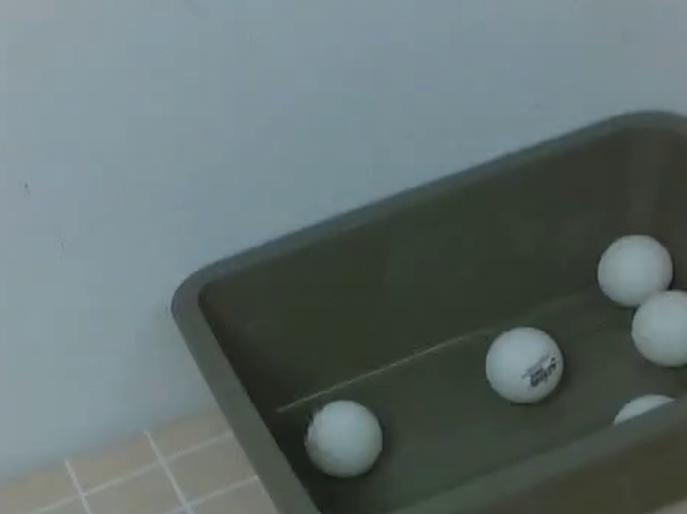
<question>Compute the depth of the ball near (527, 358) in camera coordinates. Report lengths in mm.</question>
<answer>695 mm</answer>
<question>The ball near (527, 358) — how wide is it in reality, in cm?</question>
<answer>4 cm</answer>
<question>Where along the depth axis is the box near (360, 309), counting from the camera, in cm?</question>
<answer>74 cm</answer>
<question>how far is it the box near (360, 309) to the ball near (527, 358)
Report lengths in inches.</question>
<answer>4 in</answer>
